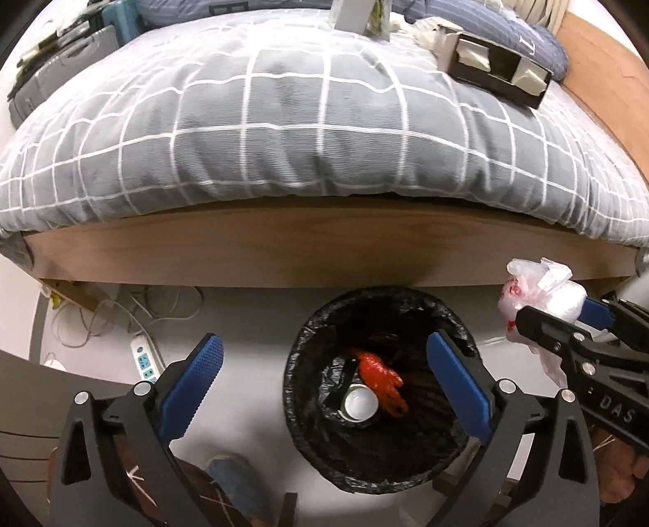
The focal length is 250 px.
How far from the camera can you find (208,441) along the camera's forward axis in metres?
0.428

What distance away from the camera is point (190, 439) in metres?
0.423

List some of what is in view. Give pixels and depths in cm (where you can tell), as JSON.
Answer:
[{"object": "round silvery can", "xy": [359, 405], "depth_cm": 44.2}, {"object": "bin", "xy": [378, 304], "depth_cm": 34.9}, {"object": "box", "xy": [497, 73]}, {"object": "bed", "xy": [284, 132], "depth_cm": 13.1}, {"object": "crumpled plastic bag", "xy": [545, 291]}, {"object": "red scrap", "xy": [382, 374], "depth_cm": 46.6}]

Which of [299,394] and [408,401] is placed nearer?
[299,394]

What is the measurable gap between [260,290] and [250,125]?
1.668 ft

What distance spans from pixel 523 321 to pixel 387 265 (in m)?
0.186

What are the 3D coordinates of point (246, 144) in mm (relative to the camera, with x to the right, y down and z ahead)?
(-46, -70, 133)

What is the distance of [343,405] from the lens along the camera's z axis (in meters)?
0.440

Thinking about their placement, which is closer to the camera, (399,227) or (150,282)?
(399,227)

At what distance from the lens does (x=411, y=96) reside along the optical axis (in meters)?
0.128

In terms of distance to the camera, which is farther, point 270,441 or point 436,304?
point 270,441

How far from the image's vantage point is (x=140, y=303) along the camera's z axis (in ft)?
1.787

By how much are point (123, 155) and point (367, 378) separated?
20.06 inches

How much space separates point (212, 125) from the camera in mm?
126

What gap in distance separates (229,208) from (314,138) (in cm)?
9.6

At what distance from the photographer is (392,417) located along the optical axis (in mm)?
430

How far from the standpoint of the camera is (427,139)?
0.132 metres

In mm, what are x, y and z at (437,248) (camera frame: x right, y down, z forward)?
(123, -17, 256)
